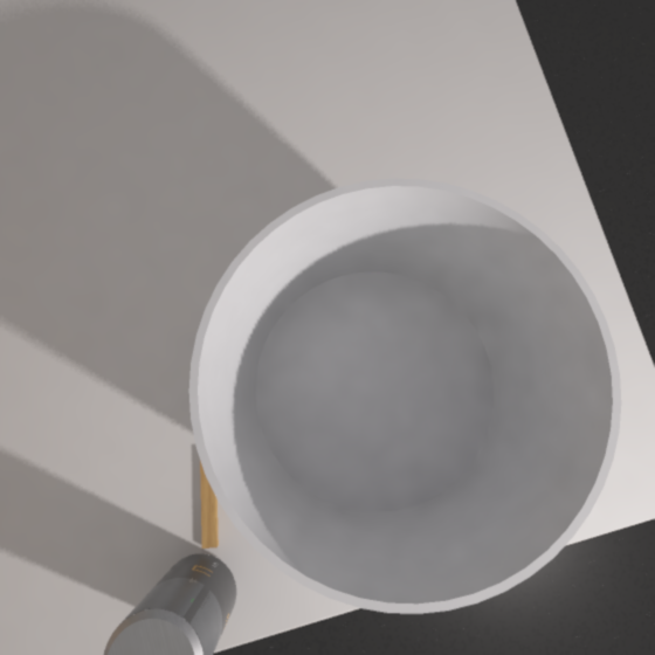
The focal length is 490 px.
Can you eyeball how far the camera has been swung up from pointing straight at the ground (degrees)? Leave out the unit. 8
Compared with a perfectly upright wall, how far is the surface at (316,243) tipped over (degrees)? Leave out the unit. 1
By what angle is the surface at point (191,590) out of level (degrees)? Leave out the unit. 90
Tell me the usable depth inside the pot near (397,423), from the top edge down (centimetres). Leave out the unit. 18
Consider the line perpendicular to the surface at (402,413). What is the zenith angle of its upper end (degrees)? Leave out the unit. 0
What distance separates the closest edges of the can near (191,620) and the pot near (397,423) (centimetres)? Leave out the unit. 9
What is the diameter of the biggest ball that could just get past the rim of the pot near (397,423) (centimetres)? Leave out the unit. 23
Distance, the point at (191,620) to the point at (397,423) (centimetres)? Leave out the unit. 23
